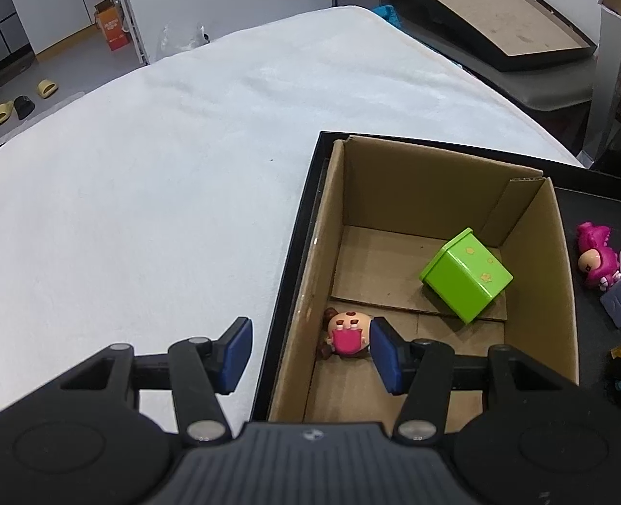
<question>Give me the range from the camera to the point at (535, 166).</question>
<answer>Depth: 289 mm.</answer>
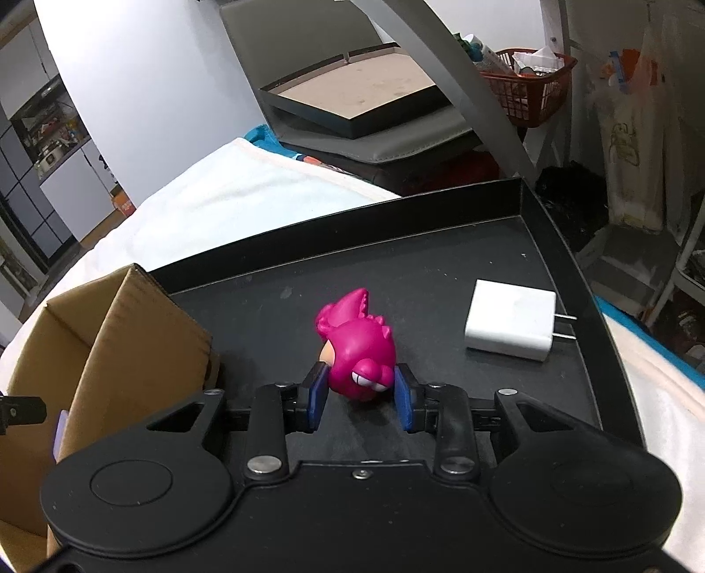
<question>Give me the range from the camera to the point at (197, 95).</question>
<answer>Depth: 1115 mm.</answer>
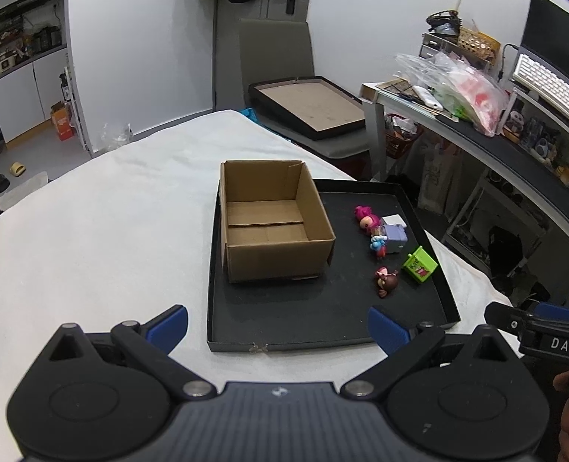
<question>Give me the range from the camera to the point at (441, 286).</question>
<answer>Depth: 420 mm.</answer>
